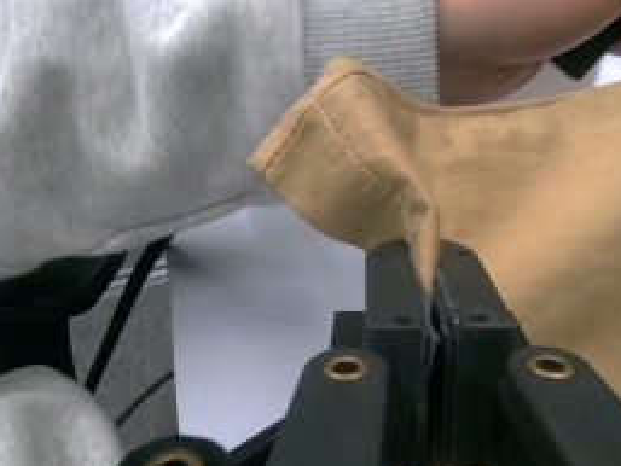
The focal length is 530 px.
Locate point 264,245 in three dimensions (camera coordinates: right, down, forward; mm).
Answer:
(-30, 8, 361)

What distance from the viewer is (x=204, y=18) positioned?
0.625 ft

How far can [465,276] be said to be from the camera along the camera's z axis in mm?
89

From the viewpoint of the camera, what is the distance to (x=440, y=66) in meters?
0.20

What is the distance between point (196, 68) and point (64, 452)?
19.3 cm

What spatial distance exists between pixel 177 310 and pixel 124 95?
0.15 metres

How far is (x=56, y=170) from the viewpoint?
0.748 ft

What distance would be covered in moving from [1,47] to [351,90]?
0.16 meters

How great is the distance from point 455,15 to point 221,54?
8.6 centimetres

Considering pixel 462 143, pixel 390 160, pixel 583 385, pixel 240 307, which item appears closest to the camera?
pixel 583 385

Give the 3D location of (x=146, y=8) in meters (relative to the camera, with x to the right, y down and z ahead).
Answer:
(-0.059, -0.082, 0.201)

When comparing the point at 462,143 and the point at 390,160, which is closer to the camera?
the point at 390,160

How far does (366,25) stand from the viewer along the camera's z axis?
0.606 feet

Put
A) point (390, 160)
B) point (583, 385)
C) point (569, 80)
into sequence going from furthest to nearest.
point (569, 80) → point (390, 160) → point (583, 385)

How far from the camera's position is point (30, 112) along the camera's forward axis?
211 mm

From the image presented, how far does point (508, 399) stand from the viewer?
0.07 meters

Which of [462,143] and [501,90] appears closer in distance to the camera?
[462,143]

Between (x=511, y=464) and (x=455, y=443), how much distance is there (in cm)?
1.1

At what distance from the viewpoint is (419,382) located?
76mm

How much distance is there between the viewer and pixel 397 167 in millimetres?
107

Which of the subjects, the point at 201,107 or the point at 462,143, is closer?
the point at 462,143

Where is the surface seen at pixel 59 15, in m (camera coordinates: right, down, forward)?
(-0.089, -0.078, 0.201)

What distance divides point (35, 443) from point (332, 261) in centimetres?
18.3
